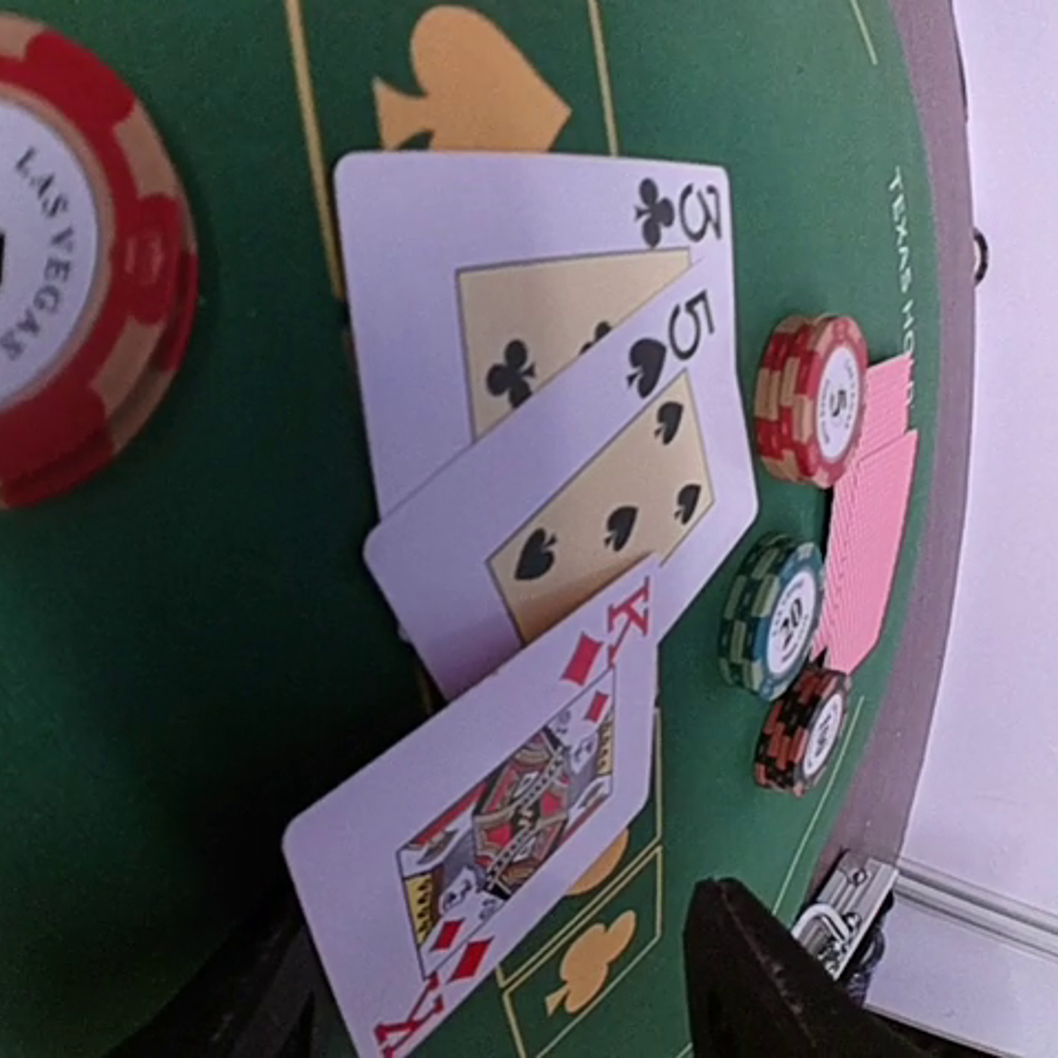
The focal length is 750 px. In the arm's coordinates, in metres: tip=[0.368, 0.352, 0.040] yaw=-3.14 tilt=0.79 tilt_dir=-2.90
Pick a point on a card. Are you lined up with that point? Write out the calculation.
Card: at (430, 860)
Where the gripper would land if it went straight down: (456, 888)
Offset right in the image ≈ -0.004 m
Offset up in the image ≈ 0.008 m
Image right, in the arm's axes = (cos(yaw), sin(yaw)) = (cos(-3.14), sin(-3.14)) = (-1.000, -0.002)
Image up, in the arm's axes = (-sin(yaw), cos(yaw)) = (0.002, -1.000)
Move = offset right × image right + offset up × image up = -0.004 × (-1.000, -0.002) + 0.008 × (0.002, -1.000) = (0.004, -0.008) m
New position = tip + move = (0.368, 0.352) + (0.004, -0.008) = (0.372, 0.344) m
Length of the move = √(0.004² + (-0.008)²) = 0.009 m
Lined up (within 0.02 m)? 0.009 < 0.02, so yes
